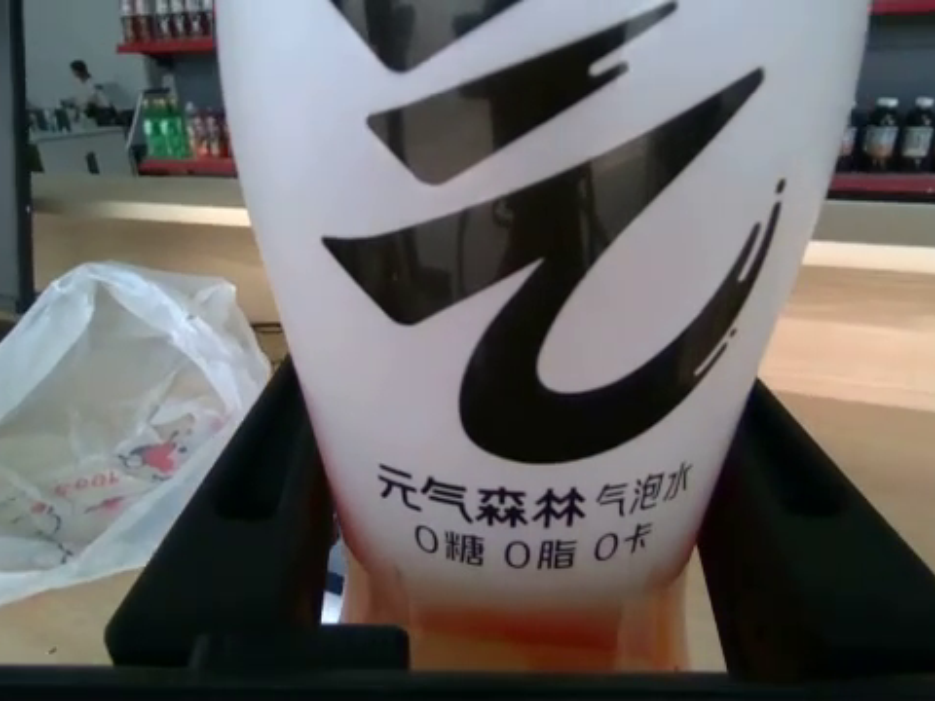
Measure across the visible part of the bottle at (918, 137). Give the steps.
Real size ≈ 19.0 cm
Endpoints: (913, 172), (925, 97)
Apparent size = √((925 − 913)² + (172 − 97)²) = 76 px
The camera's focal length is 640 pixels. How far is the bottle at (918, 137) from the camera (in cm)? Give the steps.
Depth = focal length × real size ÷ apparent size = 640 × 19.0 ÷ 76 = 160.0 cm
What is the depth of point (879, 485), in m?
0.465
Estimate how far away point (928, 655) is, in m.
0.063
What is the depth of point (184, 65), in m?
2.214
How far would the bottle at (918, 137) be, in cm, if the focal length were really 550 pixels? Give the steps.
Depth = focal length × real size ÷ apparent size = 550 × 19.0 ÷ 76 = 137.5 cm
